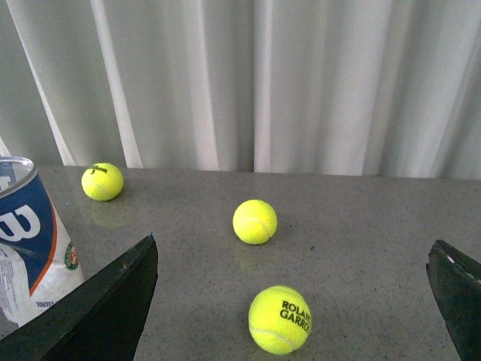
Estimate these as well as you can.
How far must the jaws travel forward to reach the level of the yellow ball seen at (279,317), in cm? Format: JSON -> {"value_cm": 13.4}
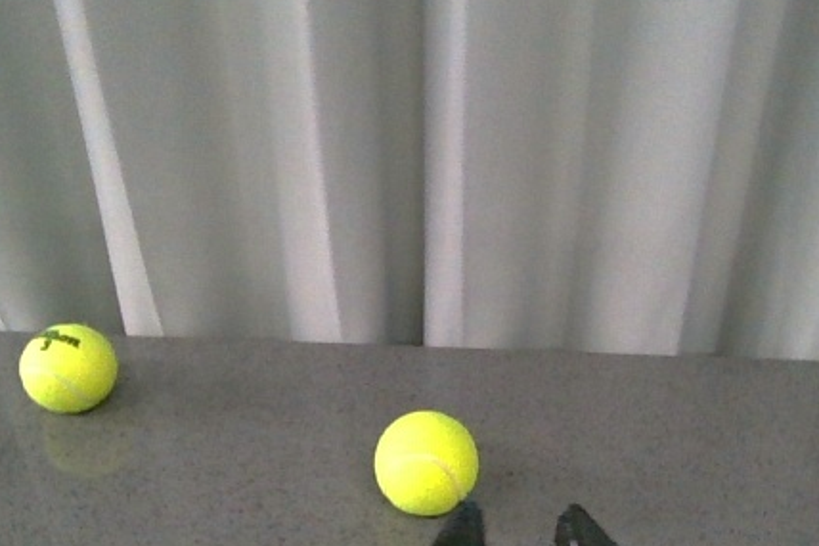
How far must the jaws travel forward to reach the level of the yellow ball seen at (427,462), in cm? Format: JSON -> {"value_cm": 29.6}
